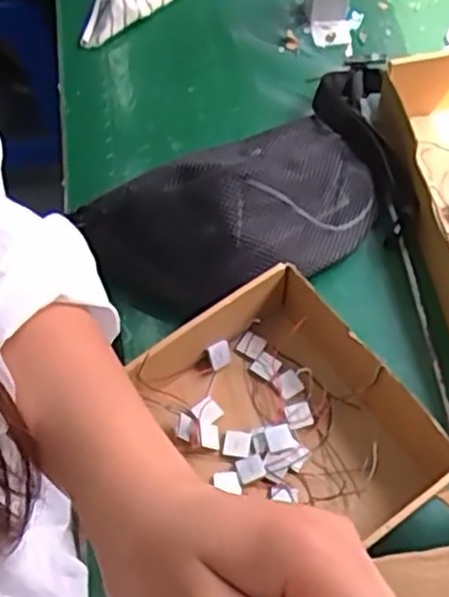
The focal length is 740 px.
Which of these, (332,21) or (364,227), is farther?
(332,21)

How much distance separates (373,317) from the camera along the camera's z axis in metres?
0.661

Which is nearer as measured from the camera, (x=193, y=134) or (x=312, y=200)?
(x=312, y=200)

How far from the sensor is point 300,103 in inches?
31.03

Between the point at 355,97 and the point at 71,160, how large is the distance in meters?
0.295

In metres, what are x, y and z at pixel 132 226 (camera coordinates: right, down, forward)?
(-0.078, -0.061, 0.628)

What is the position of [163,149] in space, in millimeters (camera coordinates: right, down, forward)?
(-61, -149, 750)

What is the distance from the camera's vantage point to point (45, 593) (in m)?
0.402

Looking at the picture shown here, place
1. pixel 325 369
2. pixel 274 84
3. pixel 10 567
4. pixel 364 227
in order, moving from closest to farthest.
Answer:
pixel 10 567, pixel 325 369, pixel 364 227, pixel 274 84

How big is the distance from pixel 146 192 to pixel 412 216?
23.9 centimetres

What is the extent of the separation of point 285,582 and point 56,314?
0.601 ft

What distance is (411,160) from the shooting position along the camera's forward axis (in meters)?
0.662

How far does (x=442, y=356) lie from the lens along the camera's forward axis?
63.9cm

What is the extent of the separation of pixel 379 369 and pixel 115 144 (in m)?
0.370

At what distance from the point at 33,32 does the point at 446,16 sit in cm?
69.8

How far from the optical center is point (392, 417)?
551 mm

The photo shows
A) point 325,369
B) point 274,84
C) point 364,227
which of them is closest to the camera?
point 325,369

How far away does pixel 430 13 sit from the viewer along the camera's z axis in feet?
2.841

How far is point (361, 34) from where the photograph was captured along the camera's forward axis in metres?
0.836

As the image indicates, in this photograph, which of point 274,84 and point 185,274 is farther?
point 274,84

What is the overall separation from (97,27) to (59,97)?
0.089 metres

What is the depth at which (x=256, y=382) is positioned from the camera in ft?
2.036

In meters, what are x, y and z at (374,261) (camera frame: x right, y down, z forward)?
(0.139, -0.034, 0.690)
